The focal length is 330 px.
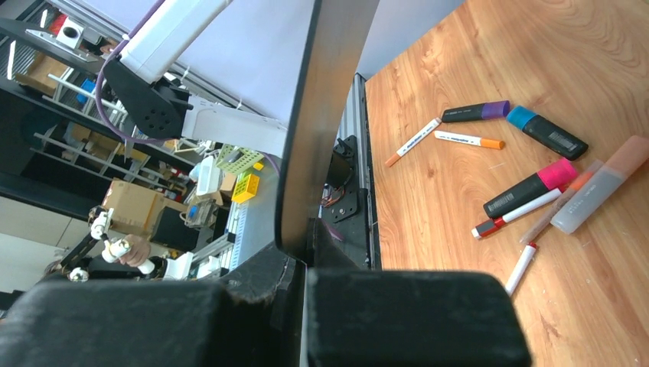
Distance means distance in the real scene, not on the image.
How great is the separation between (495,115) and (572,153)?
121 millimetres

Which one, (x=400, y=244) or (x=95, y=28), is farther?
(x=95, y=28)

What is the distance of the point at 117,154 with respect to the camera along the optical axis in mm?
4525

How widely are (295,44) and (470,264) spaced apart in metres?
0.626

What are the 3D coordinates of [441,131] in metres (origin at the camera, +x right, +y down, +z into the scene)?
(0.198, -0.082, 0.537)

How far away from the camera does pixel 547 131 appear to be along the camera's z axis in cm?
39.6

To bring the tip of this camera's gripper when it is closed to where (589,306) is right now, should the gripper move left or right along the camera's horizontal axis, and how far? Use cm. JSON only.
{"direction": "right", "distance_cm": 26.3}

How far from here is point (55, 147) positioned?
418.1 centimetres

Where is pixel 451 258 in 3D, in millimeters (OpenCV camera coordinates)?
(175, 104, 440)

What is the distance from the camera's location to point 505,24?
53.9cm

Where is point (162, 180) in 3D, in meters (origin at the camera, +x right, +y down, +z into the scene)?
(-2.291, -0.023, 4.726)

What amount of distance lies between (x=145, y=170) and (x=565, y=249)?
5085 mm

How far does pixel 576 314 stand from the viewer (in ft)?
1.037

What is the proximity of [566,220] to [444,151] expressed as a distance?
0.701 feet

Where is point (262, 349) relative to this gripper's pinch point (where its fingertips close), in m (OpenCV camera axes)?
(-0.005, 0.013, -0.089)

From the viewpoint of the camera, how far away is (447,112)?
53.5 cm

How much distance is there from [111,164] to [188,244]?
1.861 m

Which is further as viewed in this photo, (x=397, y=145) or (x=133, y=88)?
(x=397, y=145)

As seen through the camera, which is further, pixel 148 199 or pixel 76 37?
pixel 148 199

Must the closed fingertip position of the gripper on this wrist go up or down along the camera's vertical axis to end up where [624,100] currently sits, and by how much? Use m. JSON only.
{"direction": "up", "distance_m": 0.108}

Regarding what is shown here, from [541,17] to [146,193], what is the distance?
4221 mm

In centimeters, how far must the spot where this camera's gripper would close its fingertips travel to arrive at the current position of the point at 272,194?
78.6

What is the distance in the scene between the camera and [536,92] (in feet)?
1.465

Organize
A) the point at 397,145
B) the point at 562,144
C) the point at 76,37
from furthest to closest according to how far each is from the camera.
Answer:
the point at 76,37, the point at 397,145, the point at 562,144

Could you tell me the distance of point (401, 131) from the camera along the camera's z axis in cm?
62.7

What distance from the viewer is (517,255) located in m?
0.378

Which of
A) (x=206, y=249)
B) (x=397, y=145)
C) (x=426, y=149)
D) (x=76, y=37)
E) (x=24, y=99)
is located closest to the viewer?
(x=426, y=149)
